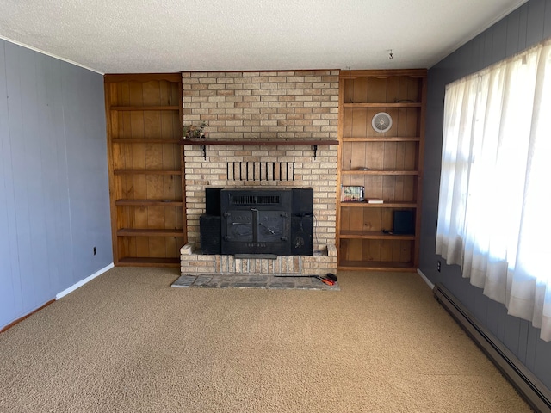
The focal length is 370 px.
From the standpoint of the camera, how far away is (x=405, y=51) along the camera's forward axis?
3592 mm

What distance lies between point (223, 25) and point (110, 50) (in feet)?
4.52

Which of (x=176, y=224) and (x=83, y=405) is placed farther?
(x=176, y=224)

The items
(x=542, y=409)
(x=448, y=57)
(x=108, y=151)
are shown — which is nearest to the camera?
(x=542, y=409)

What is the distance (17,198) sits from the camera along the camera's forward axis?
126 inches

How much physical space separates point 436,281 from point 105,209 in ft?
13.2

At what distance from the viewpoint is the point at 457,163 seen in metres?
3.21

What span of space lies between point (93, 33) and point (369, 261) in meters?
3.95

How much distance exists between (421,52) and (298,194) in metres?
1.96

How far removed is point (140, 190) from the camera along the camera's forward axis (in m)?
4.98

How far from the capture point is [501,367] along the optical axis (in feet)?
8.00

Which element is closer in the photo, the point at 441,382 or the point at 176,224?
the point at 441,382

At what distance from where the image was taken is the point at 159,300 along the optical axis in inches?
146

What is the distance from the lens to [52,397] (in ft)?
7.27

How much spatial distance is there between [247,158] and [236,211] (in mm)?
690

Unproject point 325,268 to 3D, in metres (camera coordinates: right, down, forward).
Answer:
(0.59, 0.72, 4.34)

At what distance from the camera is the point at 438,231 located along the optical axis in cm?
364

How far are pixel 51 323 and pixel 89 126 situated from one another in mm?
2244

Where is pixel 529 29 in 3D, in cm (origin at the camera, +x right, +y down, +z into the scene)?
(158, -110, 229)

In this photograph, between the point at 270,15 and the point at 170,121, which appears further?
the point at 170,121

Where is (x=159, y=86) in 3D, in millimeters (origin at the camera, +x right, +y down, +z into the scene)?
(-1510, -1566, 4805)

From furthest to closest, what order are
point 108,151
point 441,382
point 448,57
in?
point 108,151 > point 448,57 > point 441,382

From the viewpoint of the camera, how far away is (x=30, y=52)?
3.36m
